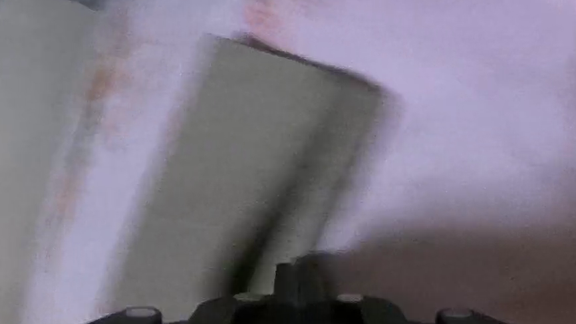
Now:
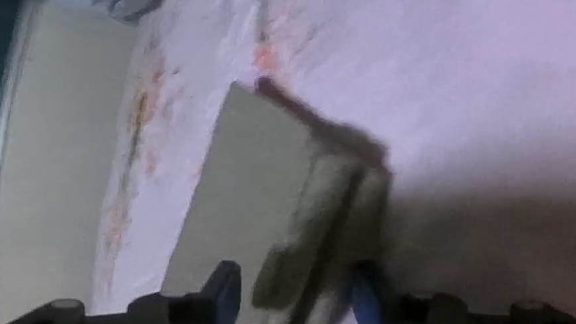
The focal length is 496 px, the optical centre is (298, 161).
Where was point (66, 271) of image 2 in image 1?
[1, 253]
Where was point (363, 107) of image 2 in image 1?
[368, 46]
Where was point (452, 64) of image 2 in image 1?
[461, 5]
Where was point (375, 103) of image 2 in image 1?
[381, 42]
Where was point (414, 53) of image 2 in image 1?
out of view
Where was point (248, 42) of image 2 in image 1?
[237, 3]
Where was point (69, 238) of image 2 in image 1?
[7, 219]
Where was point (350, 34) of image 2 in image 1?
out of view
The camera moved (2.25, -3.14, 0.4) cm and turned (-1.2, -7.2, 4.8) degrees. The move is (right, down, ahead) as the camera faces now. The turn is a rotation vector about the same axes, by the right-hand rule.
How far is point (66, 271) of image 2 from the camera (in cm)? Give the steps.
In image 1: (1, 253)
Lens distortion: too large to triangulate
Depth by eye ≈ 178.2 cm
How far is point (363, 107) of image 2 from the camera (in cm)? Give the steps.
In image 1: (368, 46)
Lens distortion: small
Without the rotation = (368, 46) rotated by (1.2, 7.2, -4.8) degrees = (423, 24)
Disparity in y = 24 - 107 = -83 px
Pixels from centre = 24 - 161 = -137 px
Depth = (focal length * move down - pixels from centre * move ahead) / disparity = (496 * (-3.14) - (-137) * 0.4) / (-83) = (-1557.44 - (-54.8)) / (-83) = -1502.64 / (-83) = 18.1 cm
